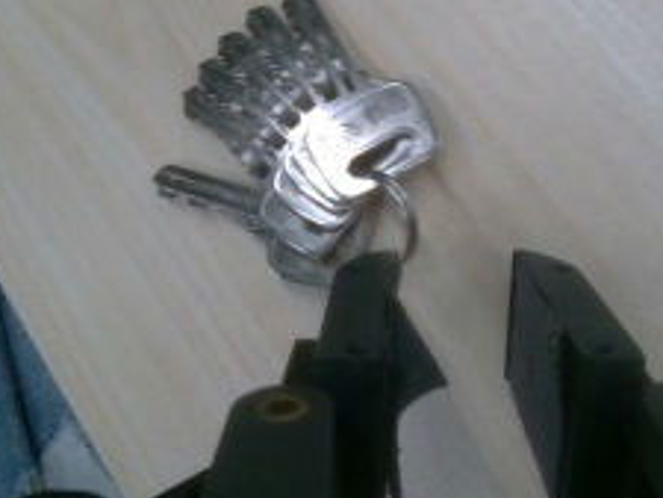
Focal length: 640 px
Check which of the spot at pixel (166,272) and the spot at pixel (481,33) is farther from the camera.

The spot at pixel (166,272)

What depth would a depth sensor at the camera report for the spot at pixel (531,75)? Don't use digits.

One hundred twenty-two millimetres

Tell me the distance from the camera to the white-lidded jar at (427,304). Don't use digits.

Not visible

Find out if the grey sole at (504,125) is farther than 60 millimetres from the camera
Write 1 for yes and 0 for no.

No grey sole in this image

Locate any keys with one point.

(307,154)

